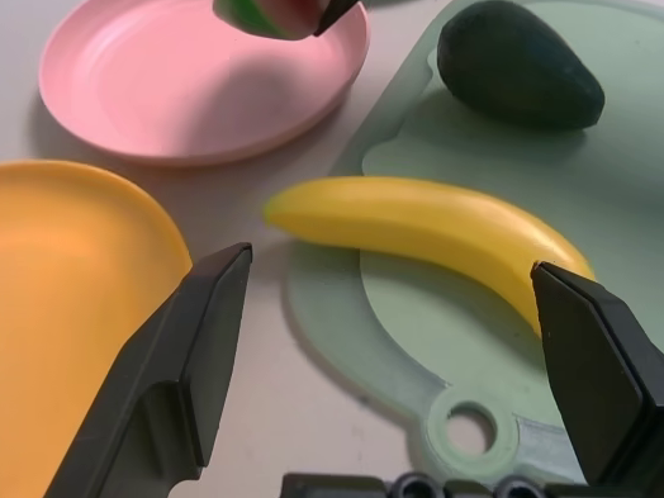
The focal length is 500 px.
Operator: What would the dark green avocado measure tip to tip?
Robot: Approximately 9.3 cm.
